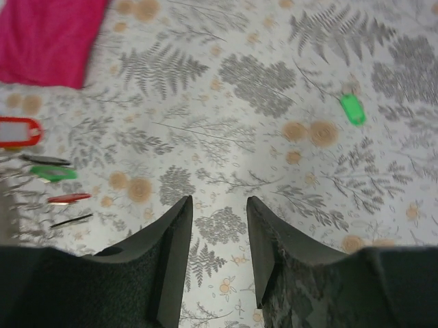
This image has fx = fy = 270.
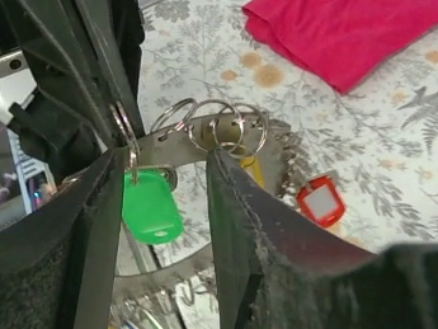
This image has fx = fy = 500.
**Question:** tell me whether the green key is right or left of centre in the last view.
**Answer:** Left

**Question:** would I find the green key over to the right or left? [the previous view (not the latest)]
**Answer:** Right

